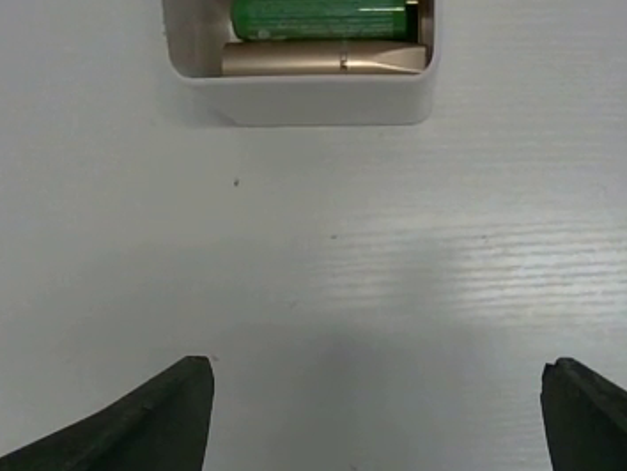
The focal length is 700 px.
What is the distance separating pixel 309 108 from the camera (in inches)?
11.04

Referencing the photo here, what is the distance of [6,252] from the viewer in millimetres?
329

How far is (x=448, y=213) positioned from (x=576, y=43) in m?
0.093

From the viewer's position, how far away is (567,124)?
0.968ft

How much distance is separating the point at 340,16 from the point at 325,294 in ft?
0.377

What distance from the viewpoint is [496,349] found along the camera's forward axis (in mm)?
293

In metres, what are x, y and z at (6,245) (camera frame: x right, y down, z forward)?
(-0.137, 0.005, 0.329)

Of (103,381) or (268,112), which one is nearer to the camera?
(268,112)

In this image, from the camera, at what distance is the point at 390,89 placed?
24.8cm

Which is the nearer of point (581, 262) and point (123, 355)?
point (581, 262)

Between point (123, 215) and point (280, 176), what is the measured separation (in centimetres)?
7.3

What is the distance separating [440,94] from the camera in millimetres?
305

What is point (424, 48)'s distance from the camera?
0.865 ft

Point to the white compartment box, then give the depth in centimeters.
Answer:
(298, 103), 27.4 centimeters

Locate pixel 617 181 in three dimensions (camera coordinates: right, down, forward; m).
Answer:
(0.131, -0.024, 0.290)

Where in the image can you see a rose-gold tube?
(325, 59)

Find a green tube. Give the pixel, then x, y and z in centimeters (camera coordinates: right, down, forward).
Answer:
(325,11), at (0.5, -8.5, 27.1)

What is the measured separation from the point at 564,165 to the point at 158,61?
18.6 centimetres

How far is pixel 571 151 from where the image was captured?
0.965 ft
